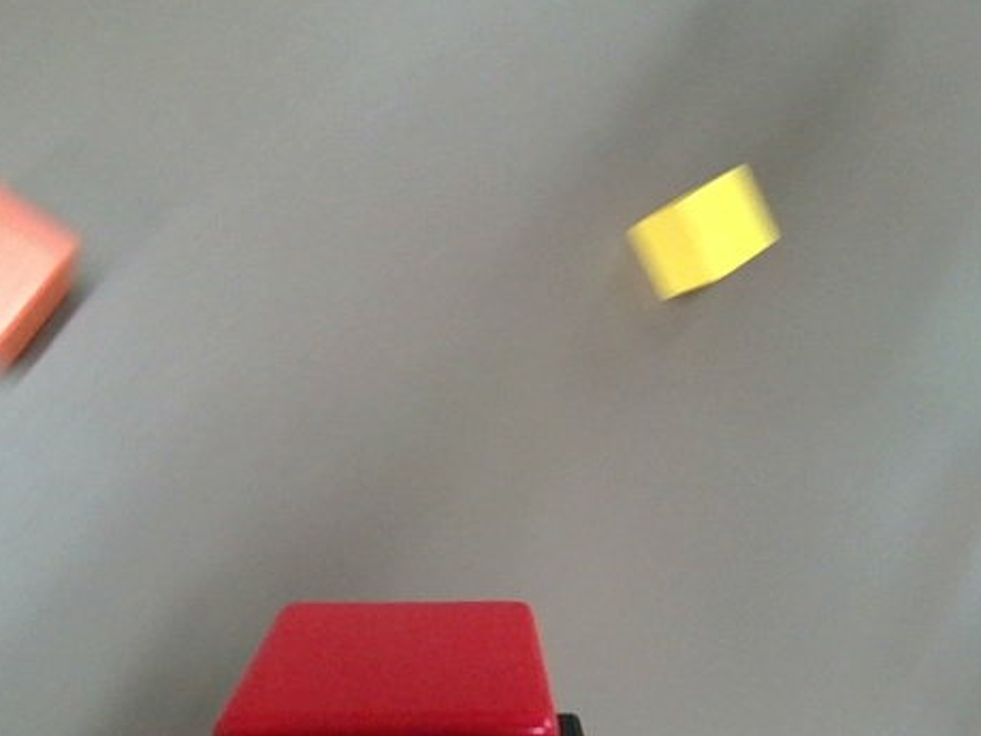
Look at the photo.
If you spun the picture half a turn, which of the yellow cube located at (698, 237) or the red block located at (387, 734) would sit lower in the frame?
The yellow cube

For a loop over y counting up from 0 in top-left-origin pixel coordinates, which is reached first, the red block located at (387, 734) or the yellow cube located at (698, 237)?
The yellow cube

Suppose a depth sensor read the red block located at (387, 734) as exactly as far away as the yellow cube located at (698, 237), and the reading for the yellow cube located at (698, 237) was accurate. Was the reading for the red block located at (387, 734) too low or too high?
Too high

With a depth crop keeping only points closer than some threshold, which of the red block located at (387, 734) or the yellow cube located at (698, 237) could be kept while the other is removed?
The red block

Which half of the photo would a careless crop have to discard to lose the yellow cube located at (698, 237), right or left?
Right

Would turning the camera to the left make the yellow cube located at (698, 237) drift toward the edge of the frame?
Yes

